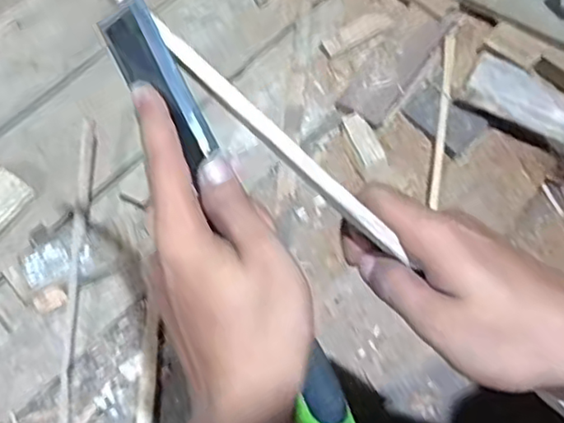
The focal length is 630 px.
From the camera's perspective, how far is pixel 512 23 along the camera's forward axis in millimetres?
903

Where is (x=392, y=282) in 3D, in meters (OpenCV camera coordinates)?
(0.054, 0.033, 0.320)

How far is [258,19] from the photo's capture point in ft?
3.257

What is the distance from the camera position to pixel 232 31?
98.3 centimetres

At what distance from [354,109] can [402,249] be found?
601 mm

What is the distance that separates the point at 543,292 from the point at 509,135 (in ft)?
2.080

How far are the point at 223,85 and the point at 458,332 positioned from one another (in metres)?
0.163

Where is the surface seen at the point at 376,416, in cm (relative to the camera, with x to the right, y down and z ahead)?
(10.7, 22.9, 76.1)

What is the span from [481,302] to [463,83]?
0.642m

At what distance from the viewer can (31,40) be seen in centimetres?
98.3

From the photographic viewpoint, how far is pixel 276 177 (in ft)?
2.828

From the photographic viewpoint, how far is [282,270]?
291mm

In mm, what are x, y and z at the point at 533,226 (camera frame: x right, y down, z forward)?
(334, 16, 859)

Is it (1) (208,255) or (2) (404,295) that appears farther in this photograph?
(2) (404,295)

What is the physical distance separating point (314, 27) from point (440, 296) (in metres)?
0.748

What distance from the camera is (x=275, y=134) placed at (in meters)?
0.319

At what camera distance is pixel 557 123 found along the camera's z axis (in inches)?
33.59

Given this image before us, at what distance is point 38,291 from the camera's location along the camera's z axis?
794 mm

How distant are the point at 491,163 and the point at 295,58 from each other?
32.5 centimetres
